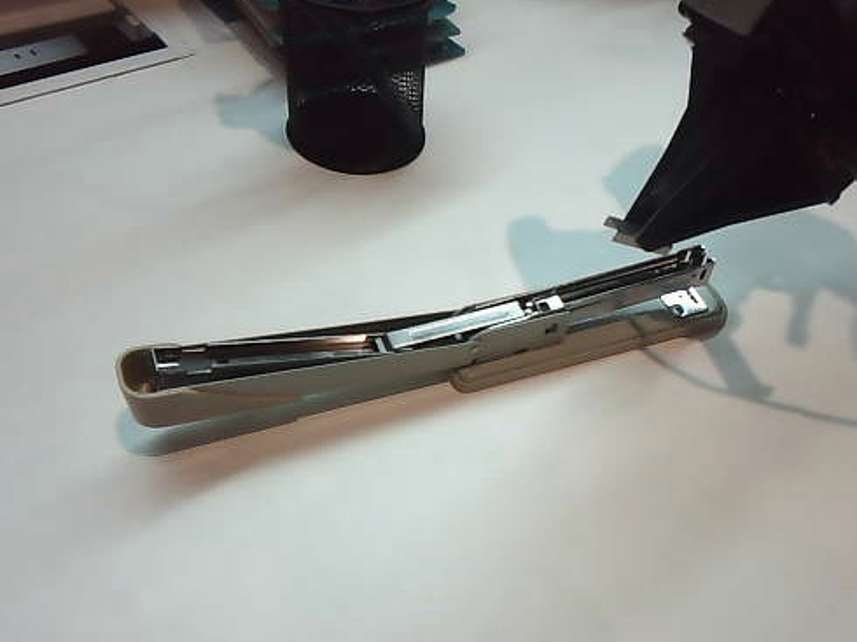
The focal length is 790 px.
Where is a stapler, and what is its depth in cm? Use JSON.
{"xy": [417, 336], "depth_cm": 35.6}
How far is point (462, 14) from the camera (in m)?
0.616
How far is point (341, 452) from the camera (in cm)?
34.6
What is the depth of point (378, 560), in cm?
31.6
